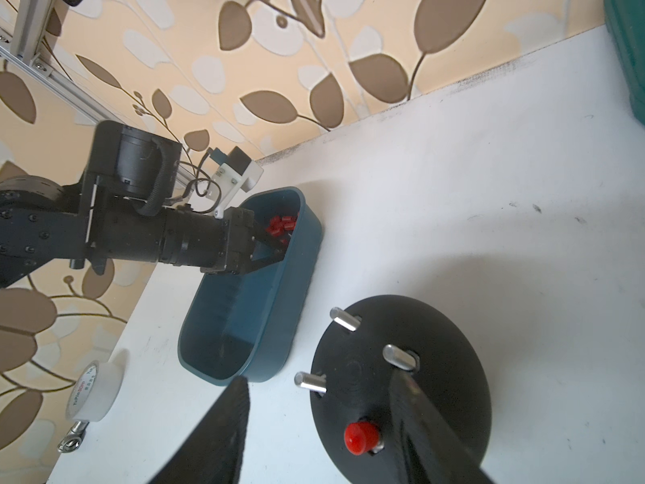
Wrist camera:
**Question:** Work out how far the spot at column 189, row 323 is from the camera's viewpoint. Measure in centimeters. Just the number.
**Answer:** 37.7

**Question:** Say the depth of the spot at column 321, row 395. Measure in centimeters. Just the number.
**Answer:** 17.0

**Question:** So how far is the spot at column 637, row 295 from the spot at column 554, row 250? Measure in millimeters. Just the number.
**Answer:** 53

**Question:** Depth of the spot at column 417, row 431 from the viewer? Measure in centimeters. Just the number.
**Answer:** 7.7

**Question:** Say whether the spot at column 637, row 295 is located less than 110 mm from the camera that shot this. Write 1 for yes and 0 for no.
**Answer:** 0

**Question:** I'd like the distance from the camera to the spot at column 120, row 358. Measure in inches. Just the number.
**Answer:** 22.9

